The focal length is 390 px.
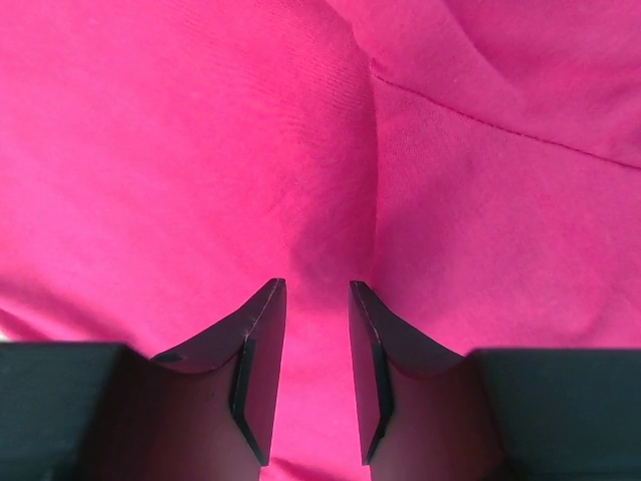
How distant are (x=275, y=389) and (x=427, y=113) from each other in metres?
0.099

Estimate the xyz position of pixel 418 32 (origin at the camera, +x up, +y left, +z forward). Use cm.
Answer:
(5.9, -2.7, 11.1)

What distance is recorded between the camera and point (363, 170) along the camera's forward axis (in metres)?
0.142

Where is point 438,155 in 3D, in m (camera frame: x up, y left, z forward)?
(0.028, -0.039, 0.131)

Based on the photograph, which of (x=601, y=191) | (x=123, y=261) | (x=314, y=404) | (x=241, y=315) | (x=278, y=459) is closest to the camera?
(x=241, y=315)

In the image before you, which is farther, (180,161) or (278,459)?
(278,459)

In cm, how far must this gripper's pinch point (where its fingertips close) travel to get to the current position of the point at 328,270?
1.5

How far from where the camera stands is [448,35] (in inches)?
4.36

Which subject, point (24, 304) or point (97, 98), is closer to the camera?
point (97, 98)

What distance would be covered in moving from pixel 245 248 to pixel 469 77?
10.2 cm

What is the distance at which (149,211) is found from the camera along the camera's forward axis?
16.0 centimetres

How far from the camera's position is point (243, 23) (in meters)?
0.126

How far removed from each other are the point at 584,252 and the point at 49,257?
0.721 feet

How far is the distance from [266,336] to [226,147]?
0.253 ft

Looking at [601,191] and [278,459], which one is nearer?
[601,191]

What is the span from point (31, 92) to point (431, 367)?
171 mm

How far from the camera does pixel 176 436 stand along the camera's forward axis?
49 millimetres

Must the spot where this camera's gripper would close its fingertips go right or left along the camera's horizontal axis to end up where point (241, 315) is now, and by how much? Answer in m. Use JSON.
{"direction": "left", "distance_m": 0.019}

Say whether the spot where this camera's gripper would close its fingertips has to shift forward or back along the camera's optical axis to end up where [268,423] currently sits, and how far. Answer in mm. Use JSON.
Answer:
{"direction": "back", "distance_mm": 41}

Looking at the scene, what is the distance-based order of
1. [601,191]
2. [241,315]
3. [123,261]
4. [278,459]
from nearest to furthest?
1. [241,315]
2. [601,191]
3. [123,261]
4. [278,459]

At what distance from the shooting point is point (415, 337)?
0.090 metres

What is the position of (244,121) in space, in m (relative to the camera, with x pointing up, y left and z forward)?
(0.042, 0.028, 0.140)

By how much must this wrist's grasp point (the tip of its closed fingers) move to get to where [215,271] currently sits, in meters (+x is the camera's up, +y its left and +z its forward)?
(0.005, 0.043, 0.019)

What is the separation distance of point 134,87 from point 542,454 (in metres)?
0.155

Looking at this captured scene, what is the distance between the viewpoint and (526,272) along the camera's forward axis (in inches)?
5.69

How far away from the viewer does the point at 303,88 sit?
13.3 cm

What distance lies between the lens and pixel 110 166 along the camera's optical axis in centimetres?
15.3
